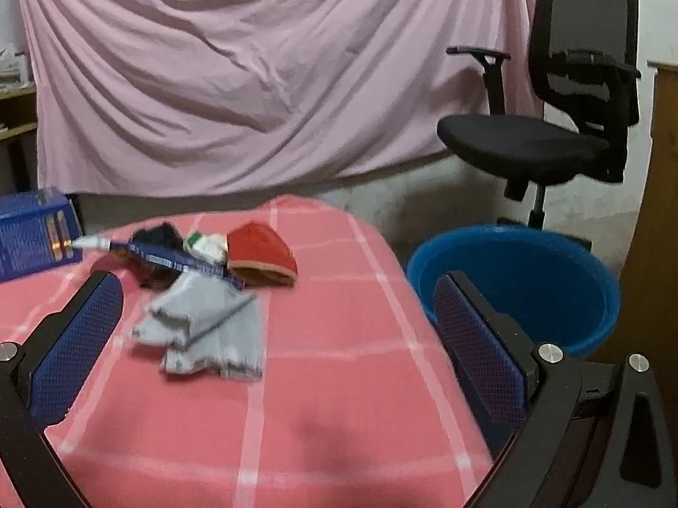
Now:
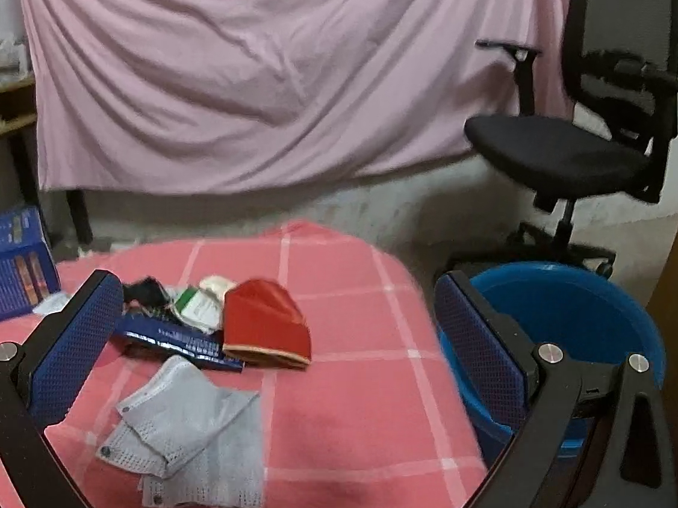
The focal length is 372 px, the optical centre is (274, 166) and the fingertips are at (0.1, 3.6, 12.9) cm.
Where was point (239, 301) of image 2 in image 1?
[239, 237]
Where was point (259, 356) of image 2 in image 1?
[255, 274]
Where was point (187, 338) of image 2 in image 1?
[197, 264]
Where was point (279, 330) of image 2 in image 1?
[272, 256]
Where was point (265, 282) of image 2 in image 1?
[260, 226]
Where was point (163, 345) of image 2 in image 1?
[178, 266]
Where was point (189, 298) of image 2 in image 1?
[197, 238]
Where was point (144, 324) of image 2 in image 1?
[162, 253]
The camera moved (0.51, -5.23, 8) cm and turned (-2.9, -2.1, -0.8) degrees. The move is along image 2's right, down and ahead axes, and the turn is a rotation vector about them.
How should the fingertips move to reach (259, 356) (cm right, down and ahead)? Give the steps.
Same point in image 1: (255, 274)
Lens distortion: too large to triangulate
Depth ≈ 23.2 cm
Right of the camera ≈ -1.1 cm
Down from the camera ≈ 13.1 cm
Offset = (right, down, depth) − fingertips = (-1.1, 13.1, 23.2) − (0.1, 3.6, 12.9) = (-1.2, 9.5, 10.3) cm
Between the fingers? no
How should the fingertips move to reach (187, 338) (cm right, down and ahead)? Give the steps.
Same point in image 1: (197, 264)
Lens distortion: too large to triangulate
Depth ≈ 23.6 cm
Right of the camera ≈ -6.1 cm
Down from the camera ≈ 12.1 cm
Offset = (right, down, depth) − fingertips = (-6.1, 12.1, 23.6) − (0.1, 3.6, 12.9) = (-6.2, 8.5, 10.7) cm
Between the fingers? no
